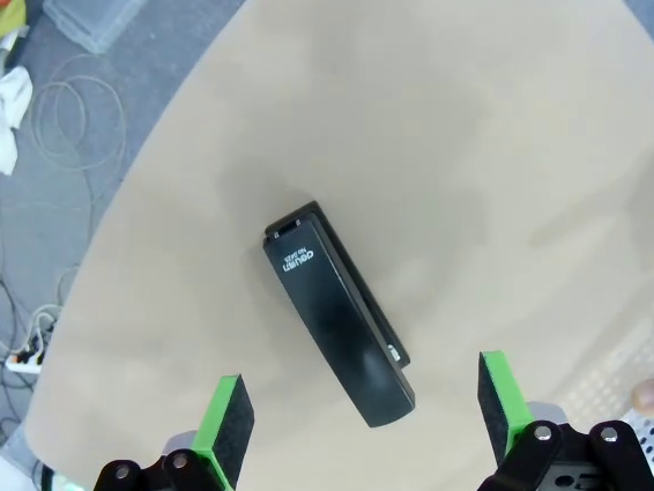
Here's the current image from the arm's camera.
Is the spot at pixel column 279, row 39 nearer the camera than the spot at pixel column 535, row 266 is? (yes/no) Yes.
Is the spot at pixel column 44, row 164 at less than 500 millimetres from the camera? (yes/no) No.
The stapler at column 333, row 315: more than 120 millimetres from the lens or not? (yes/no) Yes.
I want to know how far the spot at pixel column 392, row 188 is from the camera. 225 millimetres.
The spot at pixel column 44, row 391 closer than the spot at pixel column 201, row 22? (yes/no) Yes.
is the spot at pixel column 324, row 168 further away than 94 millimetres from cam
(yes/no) Yes.
